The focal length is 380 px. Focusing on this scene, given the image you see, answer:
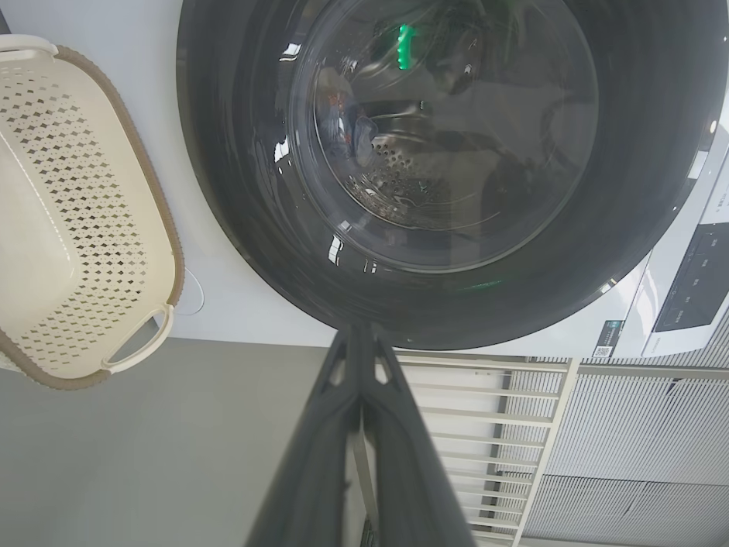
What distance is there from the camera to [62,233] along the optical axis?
0.45 m

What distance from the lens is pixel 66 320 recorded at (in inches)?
16.40

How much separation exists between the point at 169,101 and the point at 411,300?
328mm

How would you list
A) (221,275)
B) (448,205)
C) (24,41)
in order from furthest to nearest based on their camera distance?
1. (221,275)
2. (448,205)
3. (24,41)

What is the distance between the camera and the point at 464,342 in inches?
16.79

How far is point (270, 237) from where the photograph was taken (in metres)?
0.40

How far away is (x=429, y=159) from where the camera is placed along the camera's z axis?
15.33 inches

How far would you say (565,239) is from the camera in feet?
1.21

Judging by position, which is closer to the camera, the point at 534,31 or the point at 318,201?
the point at 534,31

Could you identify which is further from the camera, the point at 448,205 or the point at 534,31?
the point at 448,205

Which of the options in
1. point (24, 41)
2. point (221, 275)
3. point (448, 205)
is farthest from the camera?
point (221, 275)

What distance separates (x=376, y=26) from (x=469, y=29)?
8.5cm

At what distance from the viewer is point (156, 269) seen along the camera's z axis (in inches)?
18.26

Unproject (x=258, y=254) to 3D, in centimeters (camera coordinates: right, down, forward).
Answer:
(-11.4, -2.0, 40.9)

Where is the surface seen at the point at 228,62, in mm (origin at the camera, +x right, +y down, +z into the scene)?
(-116, -181, 319)

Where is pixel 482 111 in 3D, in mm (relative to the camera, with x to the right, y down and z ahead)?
(114, -156, 359)

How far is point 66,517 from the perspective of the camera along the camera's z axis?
44.8 cm

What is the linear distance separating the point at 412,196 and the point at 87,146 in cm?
35.3

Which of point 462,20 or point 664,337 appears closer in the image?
point 462,20

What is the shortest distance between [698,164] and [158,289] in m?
0.55

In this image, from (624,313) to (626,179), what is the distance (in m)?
0.18

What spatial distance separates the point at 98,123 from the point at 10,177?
0.12 metres

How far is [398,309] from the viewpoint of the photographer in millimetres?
431
